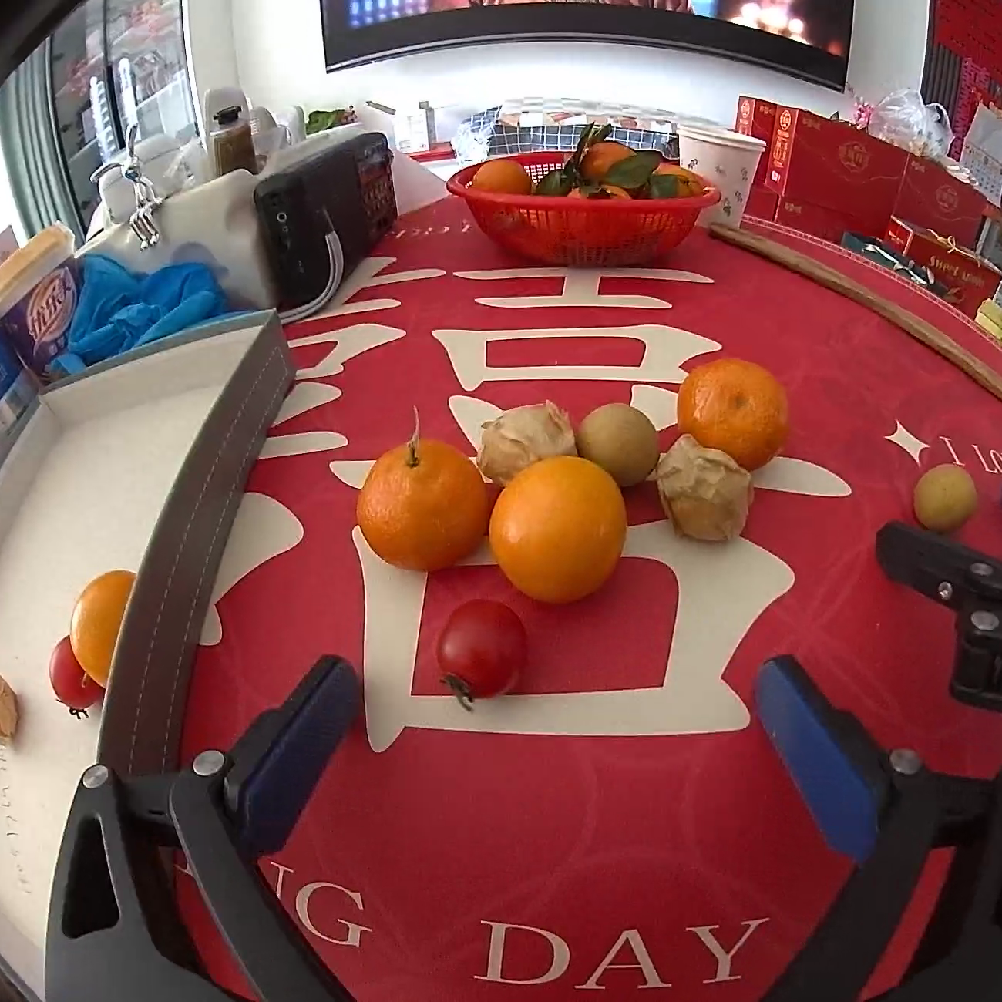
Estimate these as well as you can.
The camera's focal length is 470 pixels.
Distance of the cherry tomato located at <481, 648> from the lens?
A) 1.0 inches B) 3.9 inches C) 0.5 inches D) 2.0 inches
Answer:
B
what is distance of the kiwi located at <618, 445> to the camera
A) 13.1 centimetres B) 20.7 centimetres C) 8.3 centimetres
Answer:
A
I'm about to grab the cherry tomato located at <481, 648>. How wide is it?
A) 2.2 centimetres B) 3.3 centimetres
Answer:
A
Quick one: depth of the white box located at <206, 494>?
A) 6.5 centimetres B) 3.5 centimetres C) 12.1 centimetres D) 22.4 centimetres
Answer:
C
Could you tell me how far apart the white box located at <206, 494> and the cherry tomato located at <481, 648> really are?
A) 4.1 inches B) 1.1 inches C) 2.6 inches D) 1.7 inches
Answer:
A
